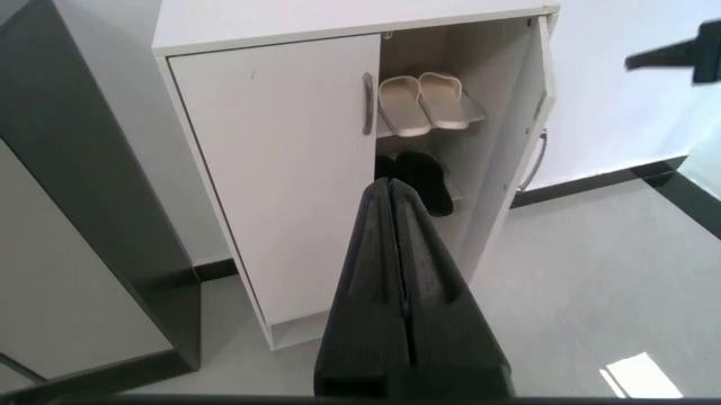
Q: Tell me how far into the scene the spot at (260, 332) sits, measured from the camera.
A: 935 mm.
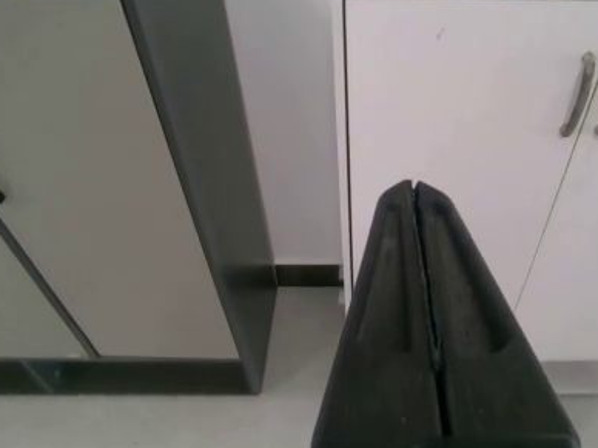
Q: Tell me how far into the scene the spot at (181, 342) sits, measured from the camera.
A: 820 mm.
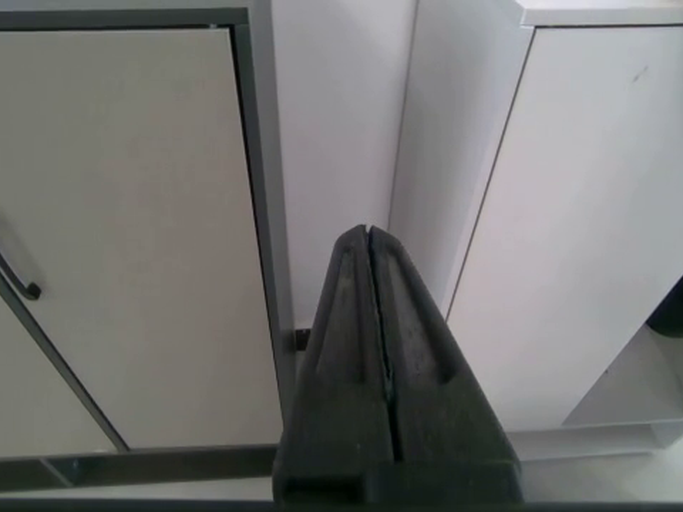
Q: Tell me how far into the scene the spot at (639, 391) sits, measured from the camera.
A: 773 mm.
